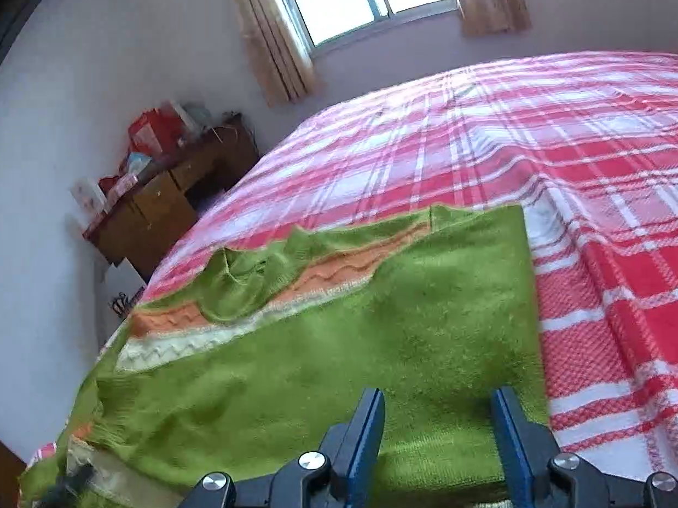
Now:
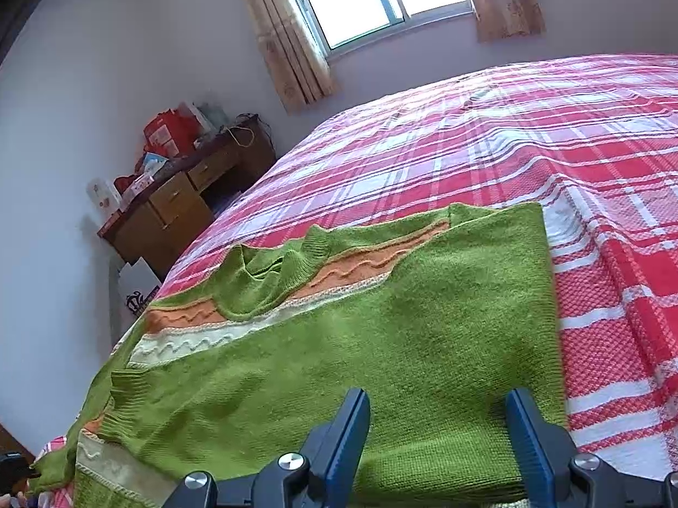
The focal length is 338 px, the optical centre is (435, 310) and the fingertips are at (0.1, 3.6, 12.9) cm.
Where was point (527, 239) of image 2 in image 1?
[508, 241]
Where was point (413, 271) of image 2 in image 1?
[395, 274]
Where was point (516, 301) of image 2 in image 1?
[497, 304]
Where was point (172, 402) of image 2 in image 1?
[159, 408]
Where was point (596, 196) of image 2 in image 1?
[578, 196]
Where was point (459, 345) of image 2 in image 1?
[441, 348]
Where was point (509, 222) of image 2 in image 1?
[491, 224]
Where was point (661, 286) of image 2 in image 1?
[641, 288]
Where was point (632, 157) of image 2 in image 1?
[614, 156]
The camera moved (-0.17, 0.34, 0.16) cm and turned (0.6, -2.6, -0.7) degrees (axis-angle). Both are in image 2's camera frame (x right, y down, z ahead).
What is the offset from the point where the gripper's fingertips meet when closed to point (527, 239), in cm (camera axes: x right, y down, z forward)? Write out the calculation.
In image 1: (508, 241)
Lens distortion: small
Without the rotation = (508, 241) rotated by (-0.6, 2.6, 0.7) degrees = (525, 245)
Disparity in y = 245 - 239 = 6 px, too small to triangulate
Depth: about 17.2 cm
Right of the camera: about 4.9 cm
Down from the camera: about -3.7 cm
Offset = (right, down, depth) - fingertips = (4.9, -3.7, 17.2) - (0.1, 3.6, 12.9) = (4.8, -7.3, 4.3) cm
Is that point where the fingertips would close? no
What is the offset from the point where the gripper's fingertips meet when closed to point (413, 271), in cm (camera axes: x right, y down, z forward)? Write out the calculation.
In image 1: (395, 274)
Lens distortion: small
Without the rotation = (395, 274) rotated by (-0.6, 2.6, 0.7) degrees = (411, 277)
Disparity in y = 277 - 271 = 6 px, too small to triangulate
Depth: about 18.2 cm
Right of the camera = (x - centre x) * depth / focal length = (413 - 435) * 18.2 / 338 = -1.2 cm
Down from the camera = (y - centre y) * depth / focal length = (271 - 310) * 18.2 / 338 = -2.1 cm
Offset = (right, down, depth) - fingertips = (-1.2, -2.1, 18.2) - (0.1, 3.6, 12.9) = (-1.3, -5.7, 5.3) cm
Is that point where the fingertips would close? no
